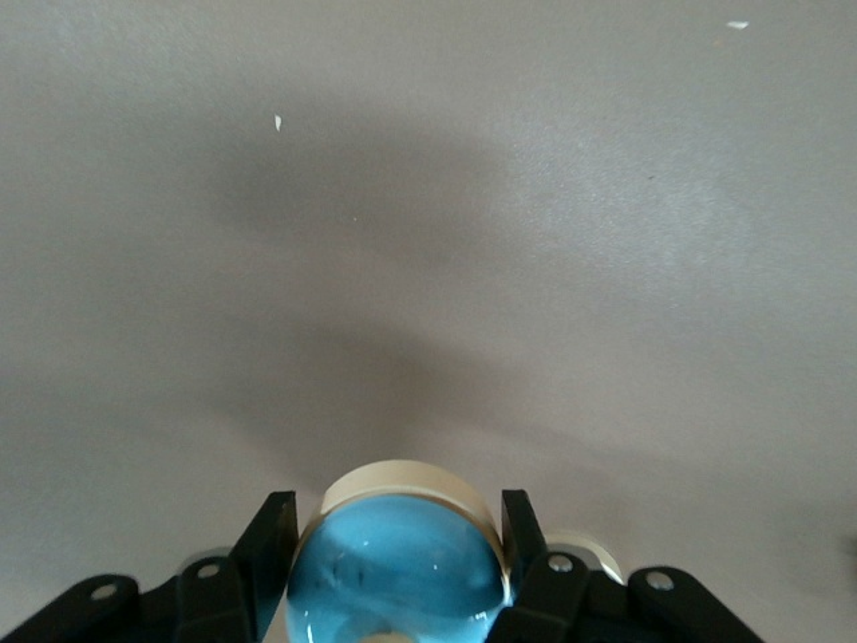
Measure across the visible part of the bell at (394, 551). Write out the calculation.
Actual span: about 5.2 cm
Edge pixels: (296, 551), (502, 551)
Span in pixels = 502 - 296 = 206 px
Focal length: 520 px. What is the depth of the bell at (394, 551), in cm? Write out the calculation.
Depth = focal length * actual span / span in pixels = 520 * 5.2 / 206 = 13.1 cm
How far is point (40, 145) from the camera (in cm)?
20.3
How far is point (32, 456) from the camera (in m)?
0.240
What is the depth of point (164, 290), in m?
0.215
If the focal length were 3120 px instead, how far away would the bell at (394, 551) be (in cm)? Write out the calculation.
Depth = focal length * actual span / span in pixels = 3120 * 5.2 / 206 = 78.8 cm
